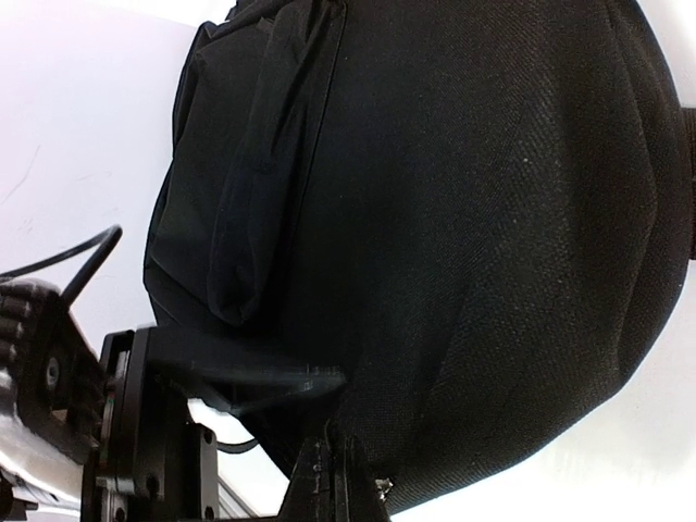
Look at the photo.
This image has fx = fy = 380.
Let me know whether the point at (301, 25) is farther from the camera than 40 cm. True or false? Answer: false
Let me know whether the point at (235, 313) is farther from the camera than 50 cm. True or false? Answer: false
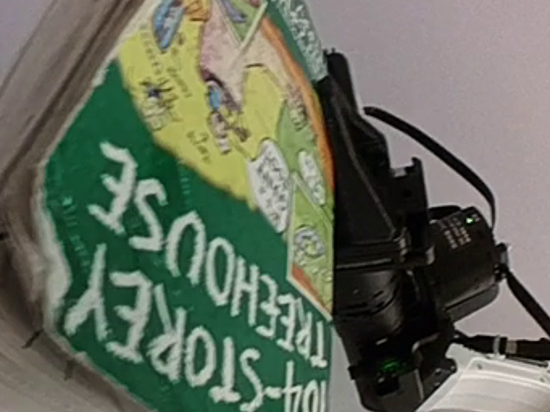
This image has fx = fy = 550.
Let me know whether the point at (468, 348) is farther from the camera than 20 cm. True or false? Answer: true
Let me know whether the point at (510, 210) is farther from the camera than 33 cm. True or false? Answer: true
